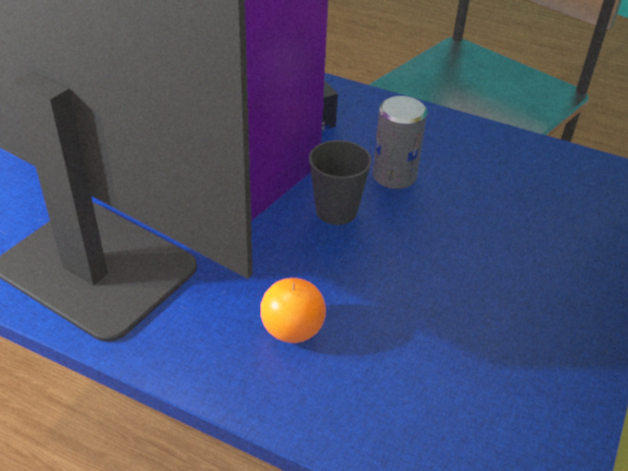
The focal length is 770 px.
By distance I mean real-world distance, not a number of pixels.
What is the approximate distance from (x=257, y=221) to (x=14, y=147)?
1.074 ft

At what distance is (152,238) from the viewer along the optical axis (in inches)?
39.81

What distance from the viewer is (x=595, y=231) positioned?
1068mm

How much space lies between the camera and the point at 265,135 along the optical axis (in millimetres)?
994

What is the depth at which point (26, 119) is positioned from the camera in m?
0.811

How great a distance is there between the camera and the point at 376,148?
1.098 metres

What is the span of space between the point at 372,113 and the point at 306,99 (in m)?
0.247

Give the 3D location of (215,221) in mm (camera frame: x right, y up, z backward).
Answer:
(-99, 14, -765)

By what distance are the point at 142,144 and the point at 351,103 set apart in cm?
58.6

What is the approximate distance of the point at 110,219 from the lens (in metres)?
1.037

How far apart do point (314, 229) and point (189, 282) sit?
19.0 centimetres

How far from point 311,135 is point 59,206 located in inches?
14.91

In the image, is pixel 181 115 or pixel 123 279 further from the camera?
pixel 123 279

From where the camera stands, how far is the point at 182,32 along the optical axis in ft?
2.095

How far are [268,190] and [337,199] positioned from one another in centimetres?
10.4

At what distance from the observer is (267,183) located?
3.451 ft

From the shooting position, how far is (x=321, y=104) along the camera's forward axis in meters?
1.082

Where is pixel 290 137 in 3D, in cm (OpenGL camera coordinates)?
(-3.2, 13.4, -105.1)

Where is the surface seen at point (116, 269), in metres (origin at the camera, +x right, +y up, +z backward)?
(-0.250, -0.043, -0.968)
